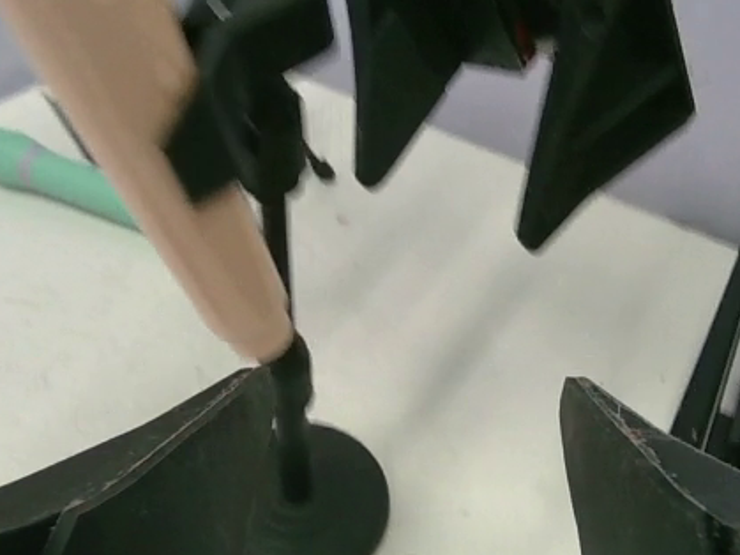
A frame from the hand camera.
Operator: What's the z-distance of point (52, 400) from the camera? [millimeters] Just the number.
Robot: 472
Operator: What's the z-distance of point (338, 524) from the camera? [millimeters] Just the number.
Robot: 400
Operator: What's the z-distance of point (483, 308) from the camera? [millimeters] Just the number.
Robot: 546
